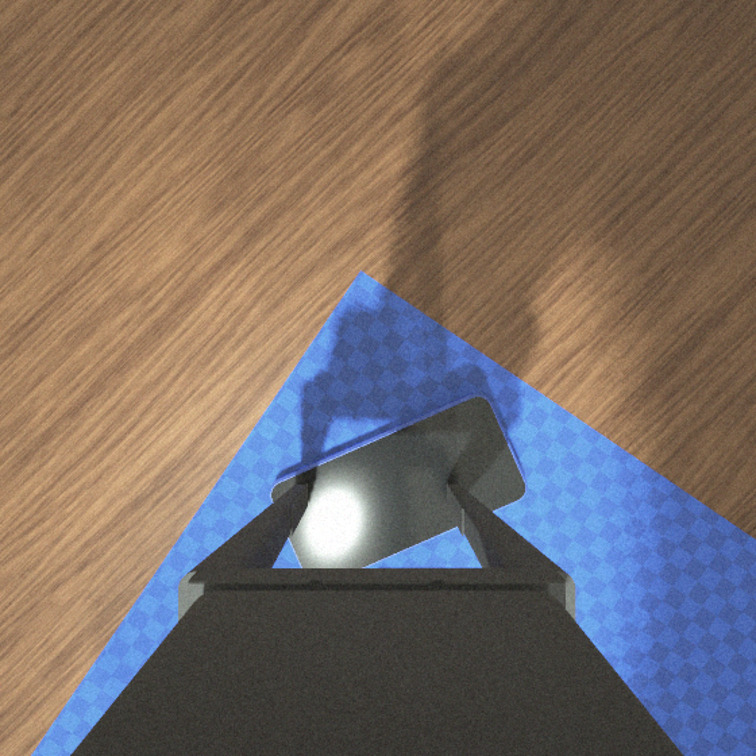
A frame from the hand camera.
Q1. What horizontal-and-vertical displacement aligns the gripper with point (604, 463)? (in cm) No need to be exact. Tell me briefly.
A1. Needs 14 cm right and 1 cm up to point at point (604, 463).

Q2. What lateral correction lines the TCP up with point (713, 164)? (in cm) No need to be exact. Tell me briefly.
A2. For point (713, 164): 20 cm right.

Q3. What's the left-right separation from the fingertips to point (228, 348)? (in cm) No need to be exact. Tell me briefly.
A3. Just about 9 cm left.

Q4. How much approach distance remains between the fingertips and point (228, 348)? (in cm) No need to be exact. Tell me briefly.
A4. 1 cm forward.

